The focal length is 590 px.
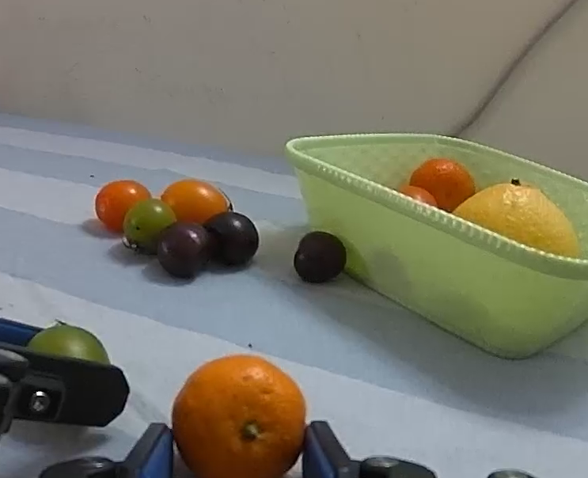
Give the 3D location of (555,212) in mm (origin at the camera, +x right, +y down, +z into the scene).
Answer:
(114, -14, 240)

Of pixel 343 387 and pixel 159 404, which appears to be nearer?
pixel 159 404

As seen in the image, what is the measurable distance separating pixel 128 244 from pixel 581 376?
0.720ft

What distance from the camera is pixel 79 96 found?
22.18 inches

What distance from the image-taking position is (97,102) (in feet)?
1.84

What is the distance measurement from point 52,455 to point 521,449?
154 mm

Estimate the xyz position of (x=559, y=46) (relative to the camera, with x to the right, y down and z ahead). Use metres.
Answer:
(0.219, -0.161, 0.433)

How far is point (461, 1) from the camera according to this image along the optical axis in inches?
17.48

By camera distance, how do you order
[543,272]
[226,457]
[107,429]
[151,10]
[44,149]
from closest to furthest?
[226,457] → [107,429] → [543,272] → [44,149] → [151,10]

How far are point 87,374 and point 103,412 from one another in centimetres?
1.6

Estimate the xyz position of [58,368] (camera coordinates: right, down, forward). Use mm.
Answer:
(-57, 31, 133)

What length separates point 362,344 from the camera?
234 millimetres

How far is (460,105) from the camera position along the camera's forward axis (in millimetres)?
476

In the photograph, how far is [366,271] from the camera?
0.28m

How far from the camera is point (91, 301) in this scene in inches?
9.43

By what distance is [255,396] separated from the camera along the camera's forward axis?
0.14m

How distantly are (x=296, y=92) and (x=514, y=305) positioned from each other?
13.33 inches

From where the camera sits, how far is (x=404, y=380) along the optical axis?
0.21 meters

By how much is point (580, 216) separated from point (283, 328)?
0.21 meters

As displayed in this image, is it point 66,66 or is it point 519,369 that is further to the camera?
point 66,66

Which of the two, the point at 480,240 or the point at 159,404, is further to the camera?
the point at 480,240

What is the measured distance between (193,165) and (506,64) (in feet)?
0.88

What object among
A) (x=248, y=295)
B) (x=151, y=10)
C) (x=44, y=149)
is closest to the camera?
(x=248, y=295)
